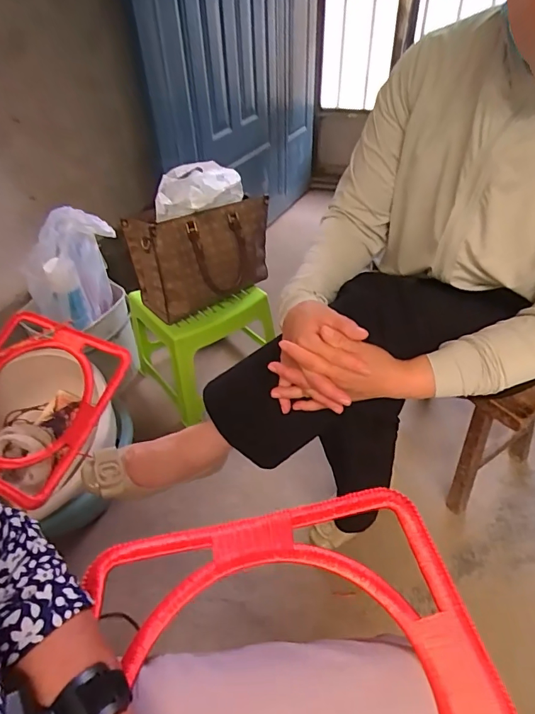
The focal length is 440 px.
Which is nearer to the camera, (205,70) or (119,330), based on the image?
(119,330)

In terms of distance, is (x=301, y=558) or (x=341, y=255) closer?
(x=301, y=558)

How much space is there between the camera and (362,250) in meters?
0.675

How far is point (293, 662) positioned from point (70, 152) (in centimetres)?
129.8

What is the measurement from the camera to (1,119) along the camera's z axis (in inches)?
39.37

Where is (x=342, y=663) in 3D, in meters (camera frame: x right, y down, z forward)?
(0.058, 0.239, 0.341)

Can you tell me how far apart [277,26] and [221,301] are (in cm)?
101.6

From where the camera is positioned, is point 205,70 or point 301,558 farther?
point 205,70

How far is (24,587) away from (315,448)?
762 mm

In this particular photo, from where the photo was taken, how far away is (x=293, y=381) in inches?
21.76

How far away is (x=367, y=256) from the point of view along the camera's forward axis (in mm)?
684

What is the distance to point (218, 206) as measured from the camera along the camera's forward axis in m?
1.032

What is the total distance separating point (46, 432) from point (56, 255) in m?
0.404

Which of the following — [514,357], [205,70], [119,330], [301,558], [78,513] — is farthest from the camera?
[205,70]

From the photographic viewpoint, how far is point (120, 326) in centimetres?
122.6

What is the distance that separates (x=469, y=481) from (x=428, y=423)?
0.247 m

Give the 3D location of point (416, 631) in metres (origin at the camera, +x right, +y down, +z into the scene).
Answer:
(0.121, 0.222, 0.353)

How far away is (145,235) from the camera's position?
37.50 inches

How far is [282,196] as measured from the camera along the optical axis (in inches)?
90.47

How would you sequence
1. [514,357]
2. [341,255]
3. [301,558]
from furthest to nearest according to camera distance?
[341,255] → [514,357] → [301,558]

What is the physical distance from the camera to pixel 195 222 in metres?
0.991

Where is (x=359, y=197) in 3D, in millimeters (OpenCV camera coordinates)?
(145, -252, 688)

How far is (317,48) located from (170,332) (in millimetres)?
1587
